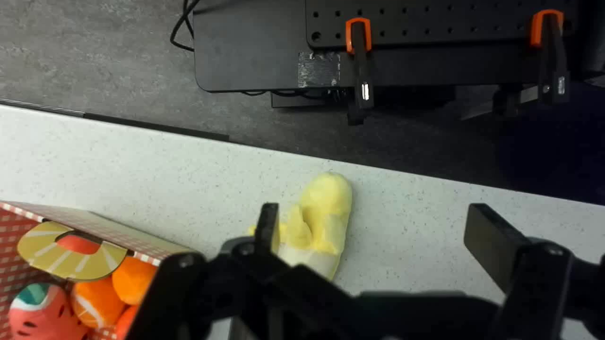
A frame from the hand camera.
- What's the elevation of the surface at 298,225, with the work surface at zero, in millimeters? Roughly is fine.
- About 56 millimetres
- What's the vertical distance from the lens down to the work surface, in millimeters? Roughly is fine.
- About 377 millimetres
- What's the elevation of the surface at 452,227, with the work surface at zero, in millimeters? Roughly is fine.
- About 0 millimetres
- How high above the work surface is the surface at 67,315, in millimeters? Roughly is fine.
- About 57 millimetres
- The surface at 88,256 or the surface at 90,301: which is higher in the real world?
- The surface at 88,256
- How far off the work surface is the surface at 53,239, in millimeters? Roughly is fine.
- About 117 millimetres
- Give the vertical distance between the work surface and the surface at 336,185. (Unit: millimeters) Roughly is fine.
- About 43 millimetres
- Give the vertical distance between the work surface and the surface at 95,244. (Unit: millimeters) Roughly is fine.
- About 106 millimetres
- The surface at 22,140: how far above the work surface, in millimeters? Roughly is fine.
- About 0 millimetres
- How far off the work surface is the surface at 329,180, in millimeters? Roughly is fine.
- About 40 millimetres
